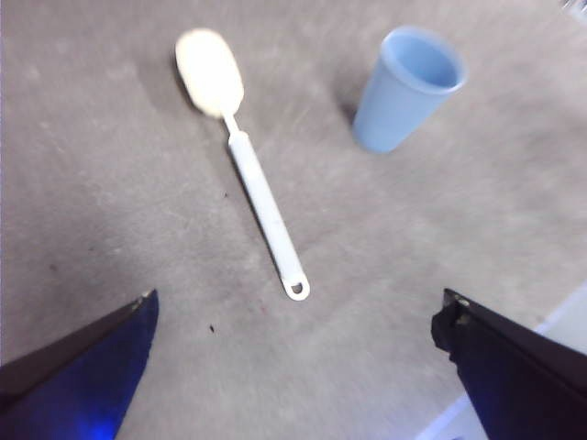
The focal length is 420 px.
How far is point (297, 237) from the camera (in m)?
0.378
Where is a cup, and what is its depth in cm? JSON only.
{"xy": [418, 72], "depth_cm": 42.2}
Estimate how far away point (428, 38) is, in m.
0.404
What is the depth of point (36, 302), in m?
0.293
